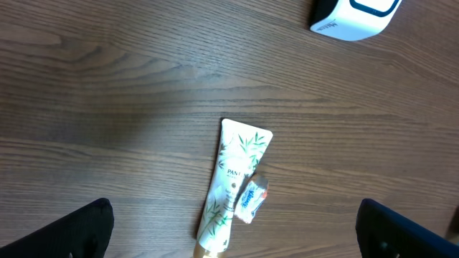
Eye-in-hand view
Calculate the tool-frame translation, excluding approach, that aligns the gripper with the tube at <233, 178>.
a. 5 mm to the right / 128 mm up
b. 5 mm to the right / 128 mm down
b. 5 mm to the right / 128 mm down
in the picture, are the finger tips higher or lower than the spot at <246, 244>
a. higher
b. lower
a. higher
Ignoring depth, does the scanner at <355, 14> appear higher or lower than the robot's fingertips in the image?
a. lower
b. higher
b. higher
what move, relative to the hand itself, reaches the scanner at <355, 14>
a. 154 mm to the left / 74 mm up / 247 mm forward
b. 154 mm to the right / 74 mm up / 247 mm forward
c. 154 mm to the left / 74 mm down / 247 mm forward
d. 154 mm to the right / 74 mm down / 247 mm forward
b. 154 mm to the right / 74 mm up / 247 mm forward
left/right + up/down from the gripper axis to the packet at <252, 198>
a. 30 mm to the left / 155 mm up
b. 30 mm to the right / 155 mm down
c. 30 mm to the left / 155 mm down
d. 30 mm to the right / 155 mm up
b. 30 mm to the right / 155 mm down
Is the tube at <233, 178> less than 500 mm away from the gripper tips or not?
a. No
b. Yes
b. Yes
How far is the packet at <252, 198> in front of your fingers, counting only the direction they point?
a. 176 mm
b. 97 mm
a. 176 mm
